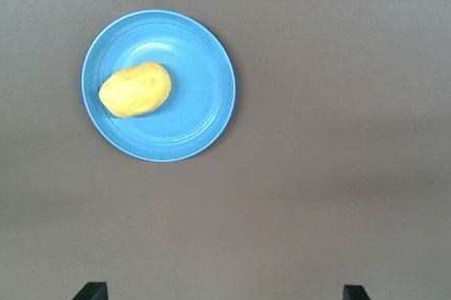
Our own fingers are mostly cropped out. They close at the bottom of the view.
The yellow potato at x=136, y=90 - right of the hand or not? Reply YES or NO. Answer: NO
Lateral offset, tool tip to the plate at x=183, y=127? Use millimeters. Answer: 85 mm left.
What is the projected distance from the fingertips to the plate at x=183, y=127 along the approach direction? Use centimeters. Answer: Close to 40 cm.
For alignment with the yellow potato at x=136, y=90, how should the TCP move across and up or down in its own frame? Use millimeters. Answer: You'd move 132 mm left and 93 mm up.
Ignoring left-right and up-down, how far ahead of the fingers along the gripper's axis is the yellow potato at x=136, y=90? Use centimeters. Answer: 34 cm along the approach axis.
